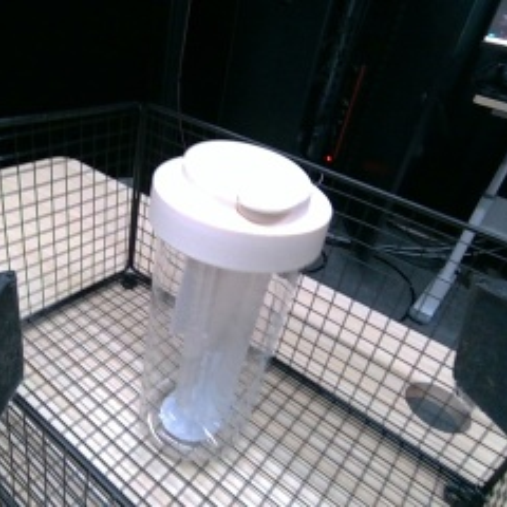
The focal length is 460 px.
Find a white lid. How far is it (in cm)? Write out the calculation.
Location: (239, 212)
Opposite edges: (152, 182), (327, 232)
Size in pixels = √((327 − 152)² + (232 − 182)²) = 182 px
Physical size ≈ 8.0 cm
Distance from the camera = focal length × physical size ÷ size in pixels = 460 × 8.0 ÷ 182 = 20.2 cm
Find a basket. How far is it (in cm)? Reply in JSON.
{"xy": [358, 446], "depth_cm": 31.0}
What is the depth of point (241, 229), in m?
0.183
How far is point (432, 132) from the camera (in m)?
1.459
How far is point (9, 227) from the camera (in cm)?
48.3
